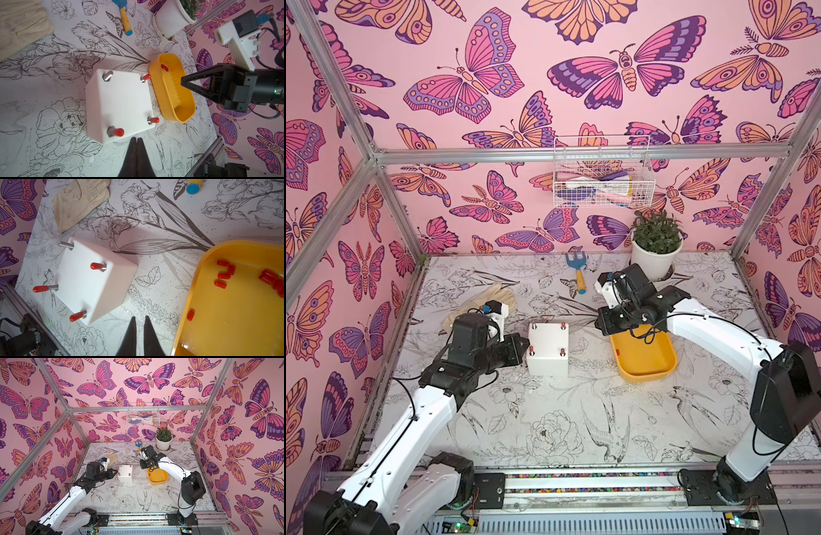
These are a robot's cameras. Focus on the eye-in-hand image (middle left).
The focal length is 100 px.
With respect to the fingers, the tray located at [245, 244] is located on the right.
The forward offset of the tray located at [245, 244] from the gripper's fingertips along the tool axis is 7 centimeters.
